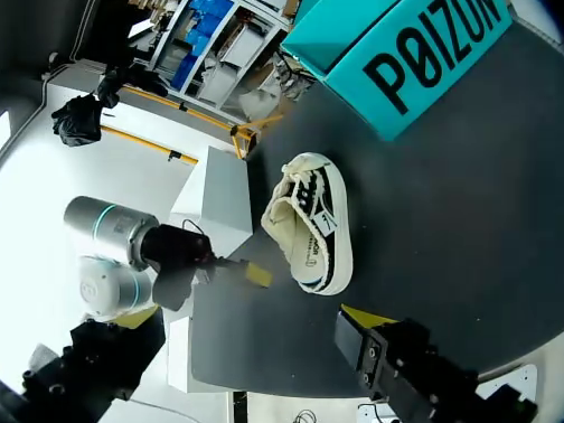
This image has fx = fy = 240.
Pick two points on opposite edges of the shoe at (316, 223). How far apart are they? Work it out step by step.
Physical size ≈ 12.9 cm
Edge pixels: (265, 229), (348, 220)
Size in the image = sqrt((348 - 265)^2 + (229 - 220)^2) = 83 px
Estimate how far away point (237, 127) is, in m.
2.297
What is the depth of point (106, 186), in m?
1.576
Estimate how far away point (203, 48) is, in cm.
169.6
